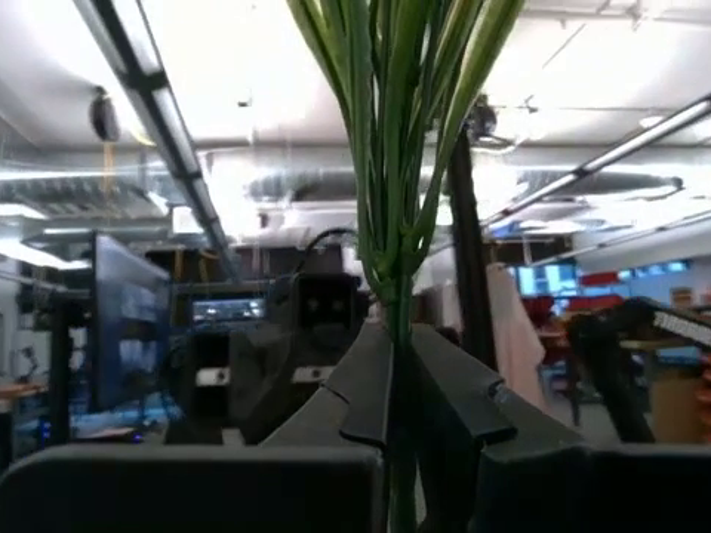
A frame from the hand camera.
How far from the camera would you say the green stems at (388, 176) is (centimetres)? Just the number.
10

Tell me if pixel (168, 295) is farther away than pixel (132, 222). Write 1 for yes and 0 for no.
0

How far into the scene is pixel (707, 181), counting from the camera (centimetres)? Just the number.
508

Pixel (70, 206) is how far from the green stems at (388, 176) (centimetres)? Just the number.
530

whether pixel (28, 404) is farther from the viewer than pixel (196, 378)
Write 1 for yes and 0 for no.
1

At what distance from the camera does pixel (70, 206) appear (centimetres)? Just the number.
460

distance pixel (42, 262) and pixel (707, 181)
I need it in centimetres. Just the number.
715

